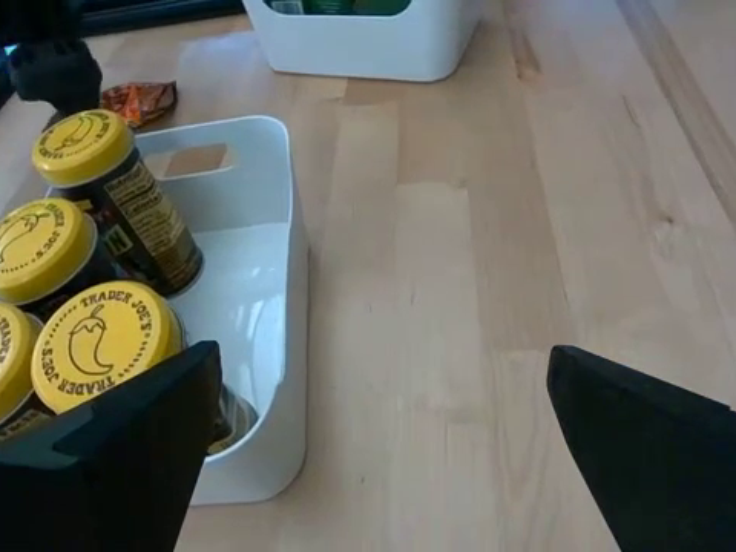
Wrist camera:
How far is the surface at 270,319 from me, looking through this camera?
Options: 7.3 in | 11.3 in
11.3 in
Depth to the surface at 151,327, please.
Options: 4.1 in | 2.8 in | 6.1 in
6.1 in
closest to cam between the surface at 684,382 and the surface at 25,246?
Options: the surface at 684,382 | the surface at 25,246
the surface at 25,246
The surface at 351,207 — depth?
Options: 55.0 in | 27.2 in | 13.4 in | 111.3 in
13.4 in
What's the depth of the surface at 13,166 in this frame?
Options: 60.3 in | 32.0 in | 9.1 in | 17.0 in
17.0 in
